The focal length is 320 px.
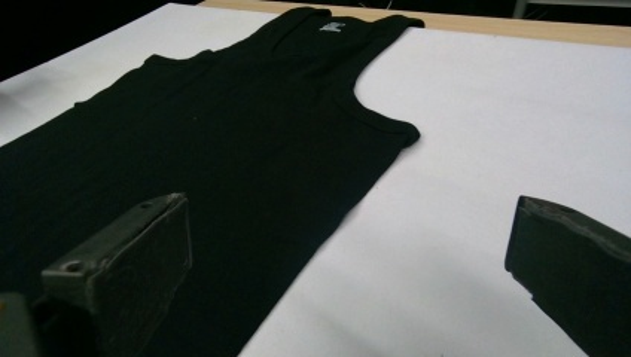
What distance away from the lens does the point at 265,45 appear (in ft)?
1.353

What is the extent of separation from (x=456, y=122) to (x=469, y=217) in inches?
3.64

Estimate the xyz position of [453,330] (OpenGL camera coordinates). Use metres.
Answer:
(0.064, -0.071, -0.150)

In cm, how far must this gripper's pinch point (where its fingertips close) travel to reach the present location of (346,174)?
12.0

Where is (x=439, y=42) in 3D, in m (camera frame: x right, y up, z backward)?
(0.133, 0.146, -0.345)

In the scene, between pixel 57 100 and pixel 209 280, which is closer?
pixel 209 280

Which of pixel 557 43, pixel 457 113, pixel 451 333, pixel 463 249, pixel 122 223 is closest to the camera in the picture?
pixel 122 223

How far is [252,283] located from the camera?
0.602 ft

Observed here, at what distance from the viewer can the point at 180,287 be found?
0.617 feet

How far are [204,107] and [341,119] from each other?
0.147 m

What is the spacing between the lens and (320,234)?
20.0cm

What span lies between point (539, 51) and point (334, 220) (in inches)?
10.38

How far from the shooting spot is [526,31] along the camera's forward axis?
373 mm

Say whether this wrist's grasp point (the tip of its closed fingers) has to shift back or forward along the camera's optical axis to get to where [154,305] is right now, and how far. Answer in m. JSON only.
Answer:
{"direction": "back", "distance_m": 0.040}

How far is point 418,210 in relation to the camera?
200 millimetres

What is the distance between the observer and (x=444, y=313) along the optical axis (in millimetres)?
156

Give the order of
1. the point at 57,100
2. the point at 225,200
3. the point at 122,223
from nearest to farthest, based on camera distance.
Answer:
the point at 122,223 → the point at 225,200 → the point at 57,100

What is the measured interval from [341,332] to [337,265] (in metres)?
0.037

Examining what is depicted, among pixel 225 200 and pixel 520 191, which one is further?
pixel 225 200

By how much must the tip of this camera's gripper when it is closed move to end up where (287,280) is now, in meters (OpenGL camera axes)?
(-0.024, -0.051, -0.070)

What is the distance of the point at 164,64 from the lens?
42.1 cm

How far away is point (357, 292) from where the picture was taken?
0.171m

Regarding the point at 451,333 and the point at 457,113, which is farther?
the point at 457,113

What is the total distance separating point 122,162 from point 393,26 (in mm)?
328

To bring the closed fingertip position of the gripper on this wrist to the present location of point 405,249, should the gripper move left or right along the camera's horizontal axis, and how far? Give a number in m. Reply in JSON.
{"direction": "right", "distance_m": 0.043}

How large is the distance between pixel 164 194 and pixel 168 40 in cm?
35.3

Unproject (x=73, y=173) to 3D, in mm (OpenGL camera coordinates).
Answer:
(-219, 5, -291)
